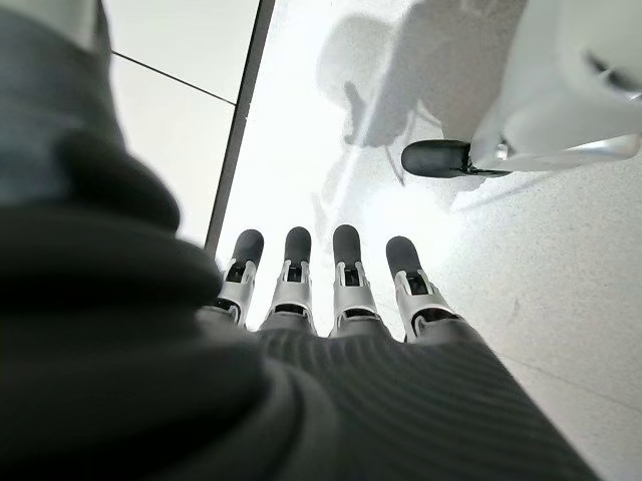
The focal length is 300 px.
sensor-to-spot at [372, 245] distance: 20in
the spot at [400, 152] distance to camera: 19in
depth of the spot at [461, 51]: 17in
